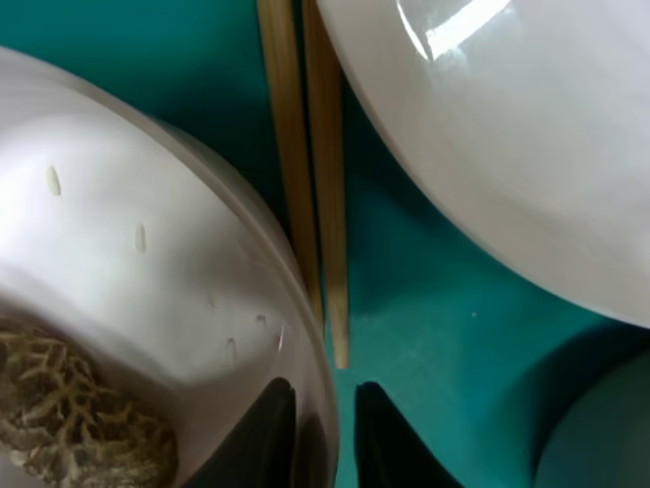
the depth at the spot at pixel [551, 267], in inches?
3.6 inches

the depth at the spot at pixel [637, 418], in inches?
3.6 inches

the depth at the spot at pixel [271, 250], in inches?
4.0 inches

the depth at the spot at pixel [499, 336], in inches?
4.5 inches

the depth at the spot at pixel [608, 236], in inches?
3.8 inches

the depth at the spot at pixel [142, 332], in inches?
4.6 inches

